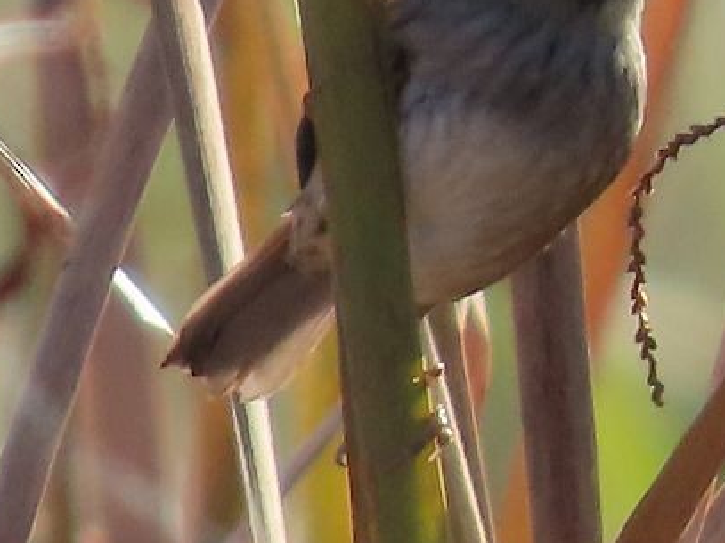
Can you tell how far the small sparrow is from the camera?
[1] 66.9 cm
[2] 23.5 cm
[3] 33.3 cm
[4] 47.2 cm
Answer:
1
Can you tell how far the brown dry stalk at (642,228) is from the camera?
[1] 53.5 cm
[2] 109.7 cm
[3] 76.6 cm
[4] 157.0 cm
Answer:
1
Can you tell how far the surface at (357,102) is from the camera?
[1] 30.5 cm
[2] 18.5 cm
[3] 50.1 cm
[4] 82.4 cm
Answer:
3
